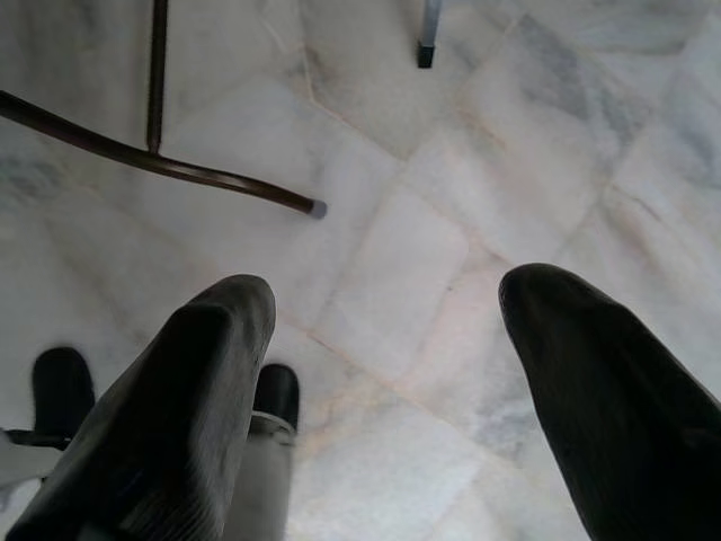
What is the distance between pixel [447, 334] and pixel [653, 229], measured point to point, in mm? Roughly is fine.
It comes to 390 mm.
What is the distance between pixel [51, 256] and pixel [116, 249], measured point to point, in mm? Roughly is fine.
It comes to 89 mm.
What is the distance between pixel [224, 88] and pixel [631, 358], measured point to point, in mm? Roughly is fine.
It comes to 722 mm.
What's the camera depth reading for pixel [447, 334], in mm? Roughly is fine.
About 668 mm.
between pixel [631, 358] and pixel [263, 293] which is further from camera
The more distant is pixel [263, 293].
